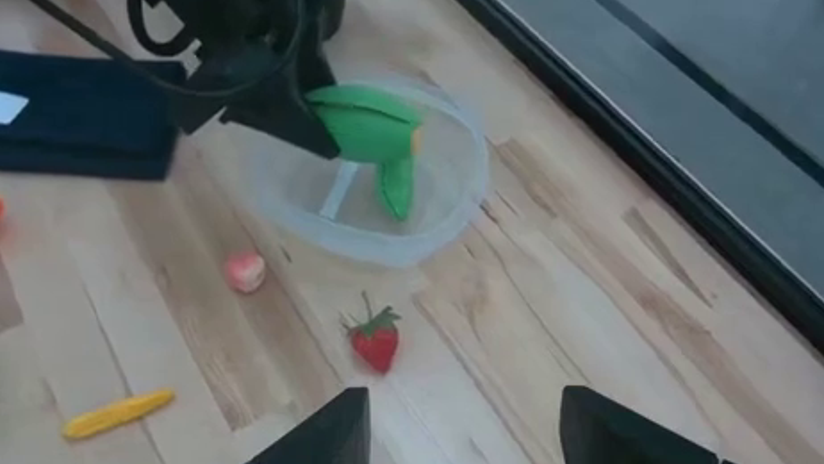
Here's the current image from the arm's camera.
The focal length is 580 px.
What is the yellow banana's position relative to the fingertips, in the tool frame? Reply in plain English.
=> Roughly 7.5 inches left, 5.3 inches down and 9.0 inches forward.
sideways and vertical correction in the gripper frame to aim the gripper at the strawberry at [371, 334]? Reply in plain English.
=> Aligning the claw with the strawberry at [371, 334] in the gripper's frame takes 1.5 inches left and 3.9 inches down.
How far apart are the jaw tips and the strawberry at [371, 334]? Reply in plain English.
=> About 11.2 inches from the strawberry at [371, 334].
